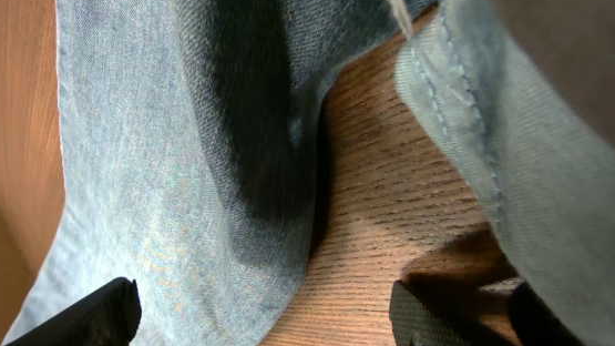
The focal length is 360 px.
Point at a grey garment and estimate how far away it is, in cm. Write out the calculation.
Position in the image: (541, 169)
Opposite edges: (485, 207), (587, 126)
Size in the image = √((587 - 485)² + (207 - 126)²) = 130 px
True size ≈ 2.2 cm
Distance from the camera = focal length · true size / size in the image = 360 · 2.2 / 130 = 6.1 cm
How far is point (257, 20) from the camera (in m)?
0.082
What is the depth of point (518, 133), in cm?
6.1
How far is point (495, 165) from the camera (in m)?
0.066
